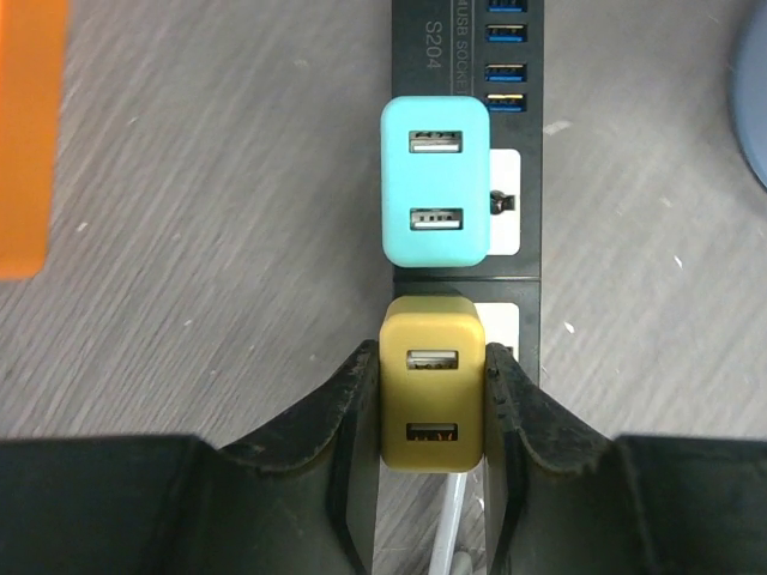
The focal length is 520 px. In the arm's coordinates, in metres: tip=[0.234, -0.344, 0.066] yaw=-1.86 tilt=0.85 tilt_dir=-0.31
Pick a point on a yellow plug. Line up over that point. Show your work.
Yellow plug: at (433, 407)
Spot straight below the gripper: (428, 352)
Offset right in the picture ≈ 0.001 m
Offset up in the picture ≈ -0.009 m
Picture right, in the arm's axes = (cos(yaw), sin(yaw)) = (cos(-1.86), sin(-1.86)) = (-0.285, -0.958)
Picture up, in the arm's axes = (-sin(yaw), cos(yaw)) = (0.958, -0.285)
Move = offset right * picture right + offset up * picture up = 0.001 * (-0.285, -0.958) + (-0.009) * (0.958, -0.285) = (-0.009, 0.002) m
Target = tip + move = (0.234, -0.344) + (-0.009, 0.002) = (0.225, -0.342) m
Length of the move = sqrt((-0.009)^2 + 0.002^2) = 0.009 m
Lined up before the move (within 0.02 m)? 0.009 < 0.02, so yes
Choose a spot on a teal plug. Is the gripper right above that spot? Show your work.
Teal plug: at (435, 198)
Spot straight below the gripper: (428, 352)
Offset right in the picture ≈ 0.001 m
Offset up in the picture ≈ 0.040 m
Picture right, in the arm's axes = (cos(yaw), sin(yaw)) = (cos(-1.86), sin(-1.86)) = (-0.285, -0.958)
Picture up, in the arm's axes = (-sin(yaw), cos(yaw)) = (0.958, -0.285)
Move = offset right * picture right + offset up * picture up = 0.001 * (-0.285, -0.958) + 0.040 * (0.958, -0.285) = (0.038, -0.012) m
Target = tip + move = (0.234, -0.344) + (0.038, -0.012) = (0.272, -0.356) m
Length of the move = sqrt(0.038^2 + (-0.012)^2) = 0.040 m
Lined up (within 0.02 m)? 0.040 >= 0.02, so no
